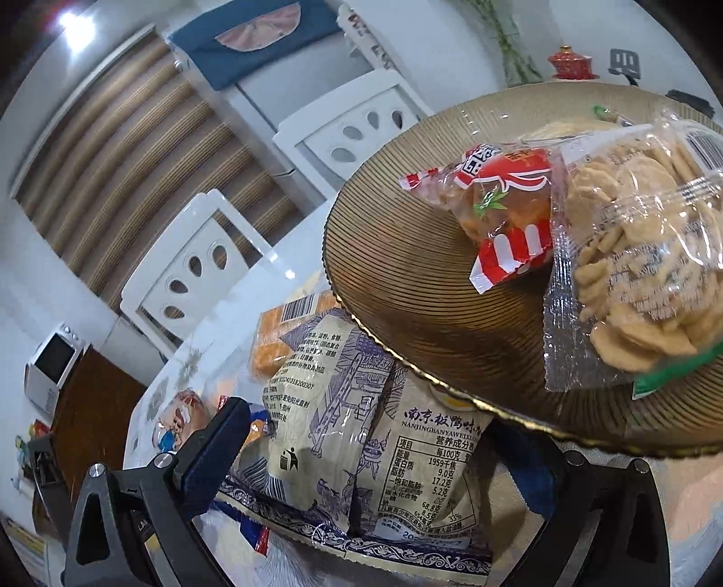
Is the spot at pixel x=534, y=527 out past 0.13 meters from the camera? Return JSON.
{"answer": false}
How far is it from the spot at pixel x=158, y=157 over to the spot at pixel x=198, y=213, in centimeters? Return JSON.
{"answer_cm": 111.2}
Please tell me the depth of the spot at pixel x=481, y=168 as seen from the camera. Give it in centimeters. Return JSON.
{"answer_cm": 11.3}
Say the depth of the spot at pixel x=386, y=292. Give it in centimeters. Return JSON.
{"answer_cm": 12.0}
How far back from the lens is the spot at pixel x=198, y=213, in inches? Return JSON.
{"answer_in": 19.5}
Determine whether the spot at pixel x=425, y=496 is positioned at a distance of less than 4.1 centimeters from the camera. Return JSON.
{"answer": false}
